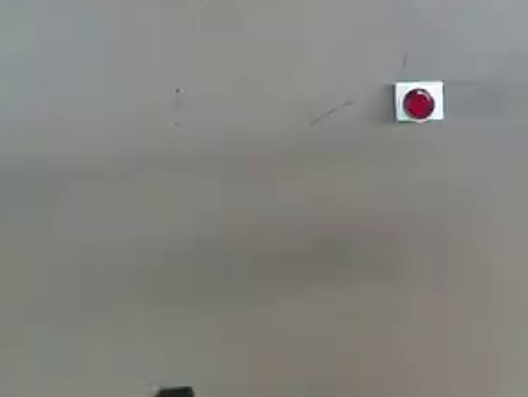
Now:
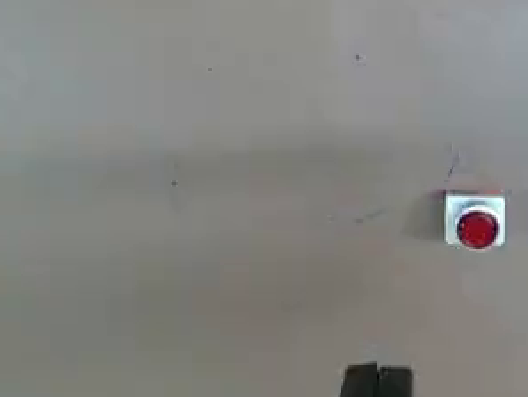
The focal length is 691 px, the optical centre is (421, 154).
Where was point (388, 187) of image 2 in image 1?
[350, 81]
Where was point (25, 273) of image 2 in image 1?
[57, 169]
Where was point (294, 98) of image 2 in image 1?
[268, 12]
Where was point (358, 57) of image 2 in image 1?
out of view
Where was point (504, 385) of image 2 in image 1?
[454, 239]
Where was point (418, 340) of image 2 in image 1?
[382, 206]
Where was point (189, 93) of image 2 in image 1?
[181, 12]
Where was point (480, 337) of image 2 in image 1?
[433, 200]
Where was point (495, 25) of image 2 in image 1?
out of view
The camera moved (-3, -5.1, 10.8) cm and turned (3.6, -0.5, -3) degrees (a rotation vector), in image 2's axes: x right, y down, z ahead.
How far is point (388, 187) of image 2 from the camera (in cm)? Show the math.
Match in image 1: (350, 81)
Lens distortion: small
Corrected for the turn = (350, 81) rotated by (-3.6, 0.5, 3) degrees = (359, 121)
Parallax in y = 121 - 187 = -66 px
Pixels from centre = 121 - 154 = -33 px
Depth = (focal length · move down - pixels from centre · move ahead) / parallax = (691 · (-5.1) - (-33) · 10.8) / (-66) = (-3524.1 - (-356.4)) / (-66) = -3167.7 / (-66) = 48.0 cm
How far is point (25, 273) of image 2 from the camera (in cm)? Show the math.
Match in image 1: (57, 169)
Lens distortion: small
Corrected for the turn = (57, 169) rotated by (-3.6, 0.5, 3) degrees = (62, 193)
Parallax in y = 193 - 273 = -80 px
Pixels from centre = 193 - 154 = 39 px
Depth = (focal length · move down - pixels from centre · move ahead) / parallax = (691 · (-5.1) - 39 · 10.8) / (-80) = (-3524.1 - 421.2) / (-80) = -3945.3 / (-80) = 49.3 cm
